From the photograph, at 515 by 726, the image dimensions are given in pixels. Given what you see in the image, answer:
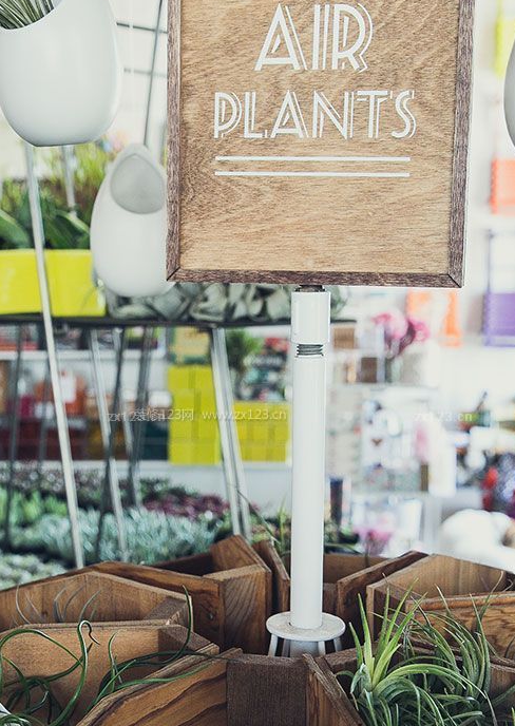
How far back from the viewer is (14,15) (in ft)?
3.71

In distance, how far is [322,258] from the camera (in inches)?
38.0

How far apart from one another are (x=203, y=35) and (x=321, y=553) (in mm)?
567

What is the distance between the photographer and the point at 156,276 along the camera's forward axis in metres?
1.53

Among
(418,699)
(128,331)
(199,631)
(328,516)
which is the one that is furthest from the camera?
(128,331)

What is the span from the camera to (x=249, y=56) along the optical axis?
3.19 feet

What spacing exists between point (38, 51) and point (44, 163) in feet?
9.12

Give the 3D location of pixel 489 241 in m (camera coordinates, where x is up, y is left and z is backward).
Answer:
(0.59, -1.12, -4.67)

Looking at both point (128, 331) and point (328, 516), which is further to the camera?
point (128, 331)

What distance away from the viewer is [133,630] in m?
1.03

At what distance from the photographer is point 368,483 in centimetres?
398

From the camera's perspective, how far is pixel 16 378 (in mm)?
3111

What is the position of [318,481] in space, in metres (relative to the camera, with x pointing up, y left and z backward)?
(-0.13, -0.07, -1.05)

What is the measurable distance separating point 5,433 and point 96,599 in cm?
293

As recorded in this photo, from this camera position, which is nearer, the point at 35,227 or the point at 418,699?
the point at 418,699

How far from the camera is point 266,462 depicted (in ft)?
13.0

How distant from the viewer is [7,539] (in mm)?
2981

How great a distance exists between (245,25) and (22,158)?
3763 millimetres

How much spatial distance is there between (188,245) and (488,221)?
386 centimetres

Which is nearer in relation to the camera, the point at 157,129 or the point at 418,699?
the point at 418,699

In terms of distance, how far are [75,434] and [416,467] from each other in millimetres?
1494

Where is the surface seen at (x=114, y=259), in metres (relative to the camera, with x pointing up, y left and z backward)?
(0.17, 0.23, -1.51)

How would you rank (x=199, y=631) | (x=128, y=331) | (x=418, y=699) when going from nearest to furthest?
1. (x=418, y=699)
2. (x=199, y=631)
3. (x=128, y=331)
